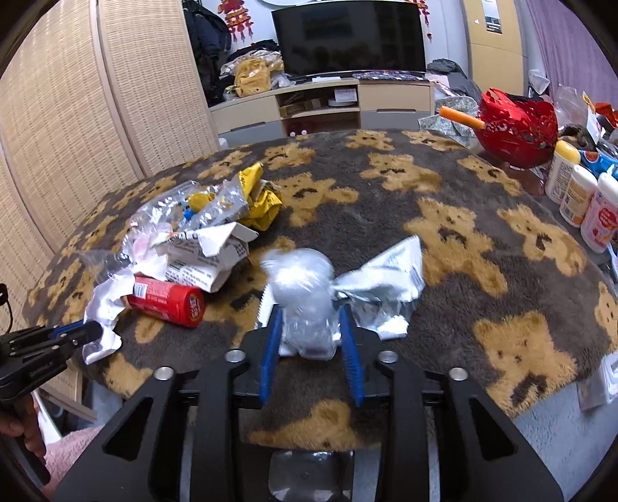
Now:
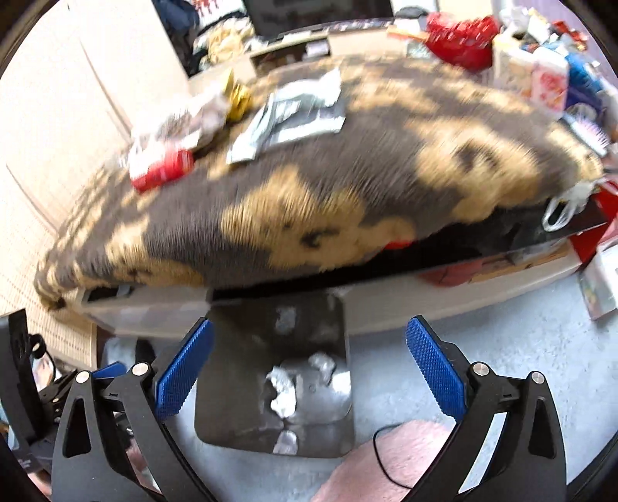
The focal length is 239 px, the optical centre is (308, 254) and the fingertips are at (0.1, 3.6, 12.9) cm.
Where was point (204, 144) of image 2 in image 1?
[220, 284]
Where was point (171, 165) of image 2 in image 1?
[176, 309]
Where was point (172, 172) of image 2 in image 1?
[178, 318]
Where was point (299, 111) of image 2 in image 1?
[371, 302]
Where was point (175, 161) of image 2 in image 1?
[181, 308]
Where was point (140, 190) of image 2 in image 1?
[138, 310]
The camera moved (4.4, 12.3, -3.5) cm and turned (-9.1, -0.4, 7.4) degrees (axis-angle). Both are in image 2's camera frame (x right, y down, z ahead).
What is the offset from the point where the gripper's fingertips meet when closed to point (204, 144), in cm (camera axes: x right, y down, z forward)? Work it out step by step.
Same point in image 1: (220, 284)
Lens distortion: too large to triangulate
Estimated depth ≈ 22.1 cm
Right of the camera ≈ -11.2 cm
Down from the camera ≈ -11.9 cm
From the fingertips = (right, down, depth) - fingertips = (-11.2, -11.9, 22.1) - (0.1, 3.6, 12.9) = (-11.3, -15.5, 9.2) cm
Between the fingers? no
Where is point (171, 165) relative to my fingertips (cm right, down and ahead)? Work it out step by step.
Same point in image 1: (176, 309)
Lens distortion: too large to triangulate
Estimated depth ≈ 20.6 cm
Right of the camera ≈ -14.2 cm
Down from the camera ≈ -9.2 cm
From the fingertips = (right, down, depth) - fingertips = (-14.2, -9.2, 20.6) - (0.1, 3.6, 12.9) = (-14.3, -12.8, 7.7) cm
Between the fingers? no
